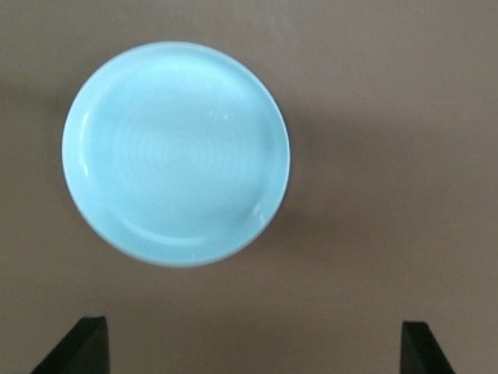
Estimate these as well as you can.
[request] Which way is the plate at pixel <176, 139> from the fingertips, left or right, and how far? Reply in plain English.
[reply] The left/right gap between the gripper fingers and the plate at pixel <176, 139> measures 3.3 in left.
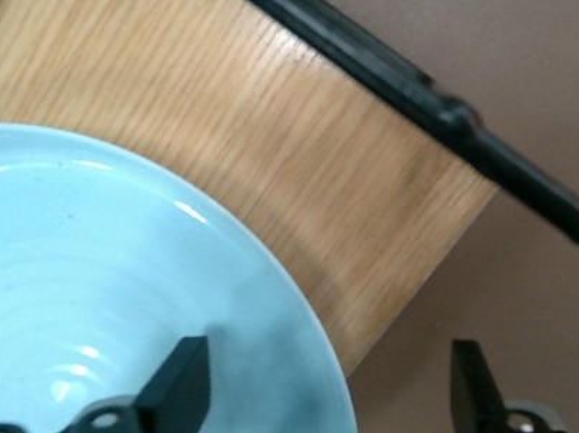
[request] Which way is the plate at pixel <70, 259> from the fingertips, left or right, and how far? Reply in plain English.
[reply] The left/right gap between the gripper fingers and the plate at pixel <70, 259> measures 3.0 in left.
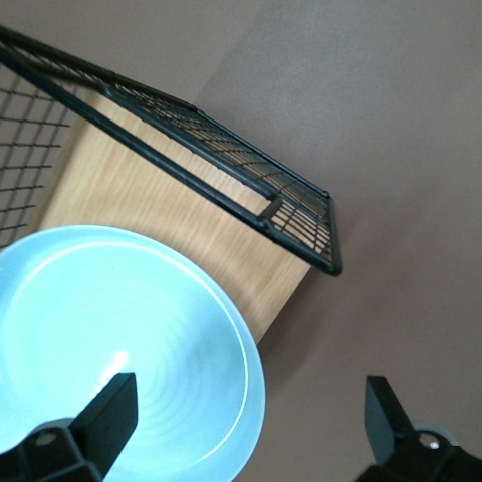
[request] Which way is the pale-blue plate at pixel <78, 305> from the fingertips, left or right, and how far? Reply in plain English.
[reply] The left/right gap between the gripper fingers and the pale-blue plate at pixel <78, 305> measures 4.2 in left.
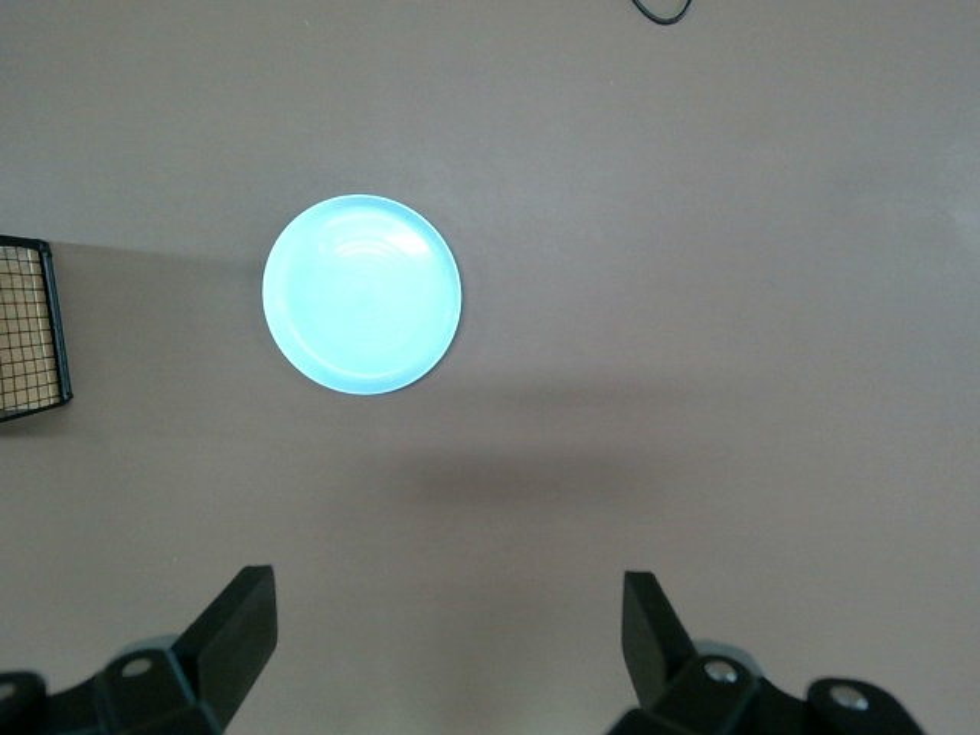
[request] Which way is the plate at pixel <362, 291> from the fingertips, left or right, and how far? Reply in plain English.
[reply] The left/right gap between the gripper fingers and the plate at pixel <362, 291> measures 4.4 in left.
